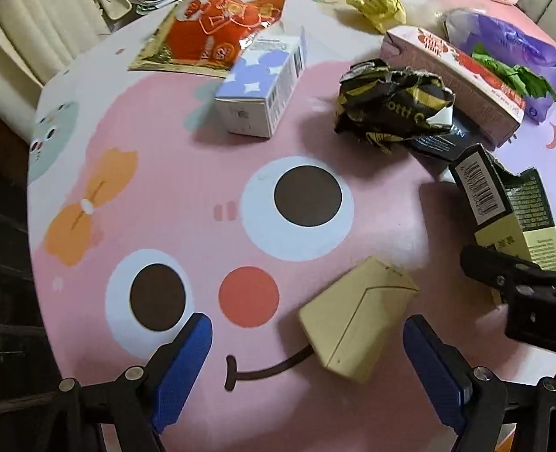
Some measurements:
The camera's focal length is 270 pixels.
Q: Measure how far the point at (456, 92) and the point at (291, 48) are from each other. Answer in centimetres.
A: They're about 16.0cm apart.
Q: Where in the image do you see the pink cartoon tablecloth, and how far from the camera (in centimetres)?
A: (164, 176), 19.9cm
Q: At which pixel can you see a blue-white box, and how far away, in centimetres?
A: (265, 84), 17.1cm
Q: Locate a small beige carton with one point.
A: (356, 320)
